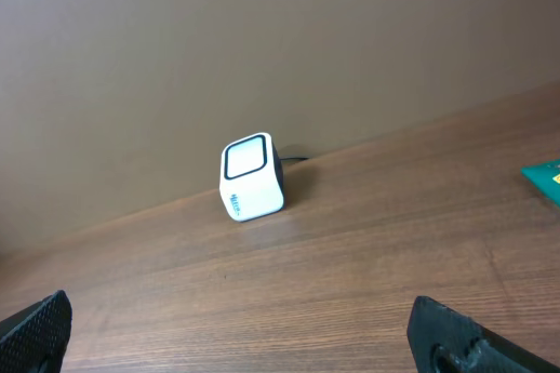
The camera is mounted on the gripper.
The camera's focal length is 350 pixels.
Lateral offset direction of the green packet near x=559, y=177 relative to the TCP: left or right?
right
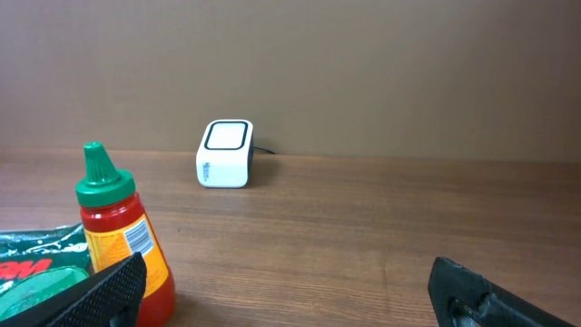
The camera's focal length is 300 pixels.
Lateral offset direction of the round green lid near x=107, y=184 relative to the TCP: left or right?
left
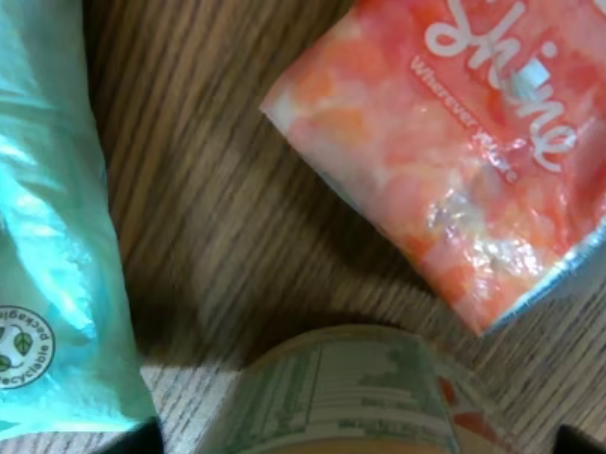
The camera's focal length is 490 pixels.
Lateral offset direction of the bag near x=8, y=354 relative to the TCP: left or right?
left
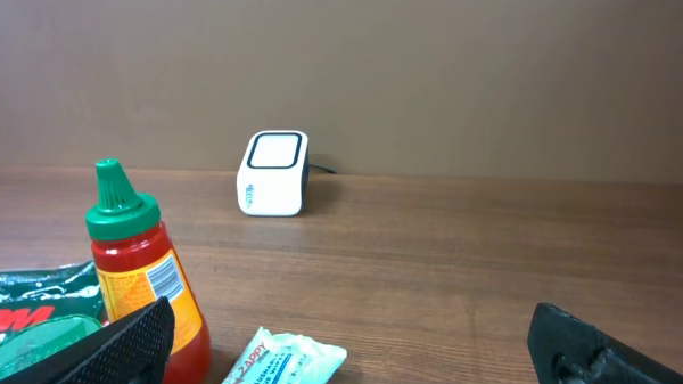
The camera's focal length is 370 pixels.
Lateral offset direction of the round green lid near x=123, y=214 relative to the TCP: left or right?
left
